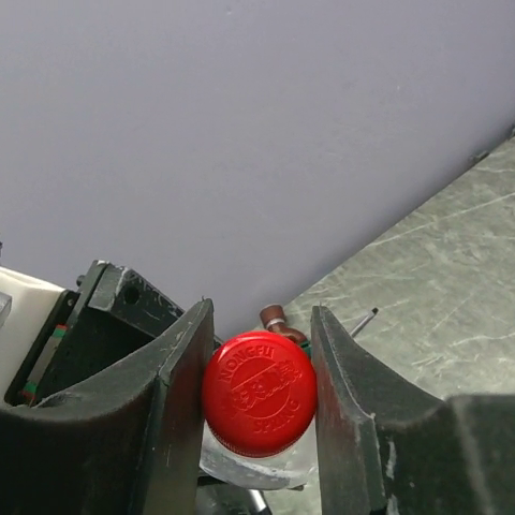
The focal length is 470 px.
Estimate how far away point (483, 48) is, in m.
0.714
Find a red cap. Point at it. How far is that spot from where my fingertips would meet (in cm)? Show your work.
Where the fingertips would meet: at (262, 314), depth ≈ 14.9 cm
Red cap: at (258, 378), depth ≈ 11.5 cm
Forward = object depth − fingertip depth = 11.5 − 14.9 = -3.4 cm
Right of the fingertips ≈ 0.0 cm
Down from the fingertips ≈ 1.2 cm
Straight-line distance = √(forward² + right² + down²) = √((-3.4)² + 0.0² + 1.2²) = 3.6 cm
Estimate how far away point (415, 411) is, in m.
0.070
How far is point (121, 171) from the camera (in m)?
0.552
